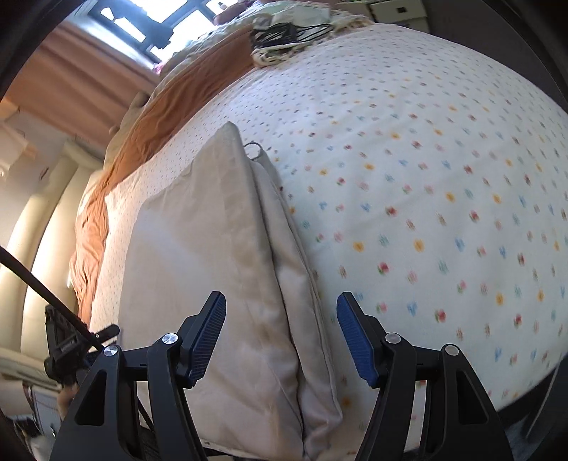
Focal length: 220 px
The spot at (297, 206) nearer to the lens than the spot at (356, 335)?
No.
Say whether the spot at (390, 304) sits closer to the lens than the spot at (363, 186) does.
Yes.
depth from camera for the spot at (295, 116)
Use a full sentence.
The z-distance from the camera to the spot at (295, 116) is 39.2 centimetres.
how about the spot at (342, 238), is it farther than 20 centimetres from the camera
Yes.
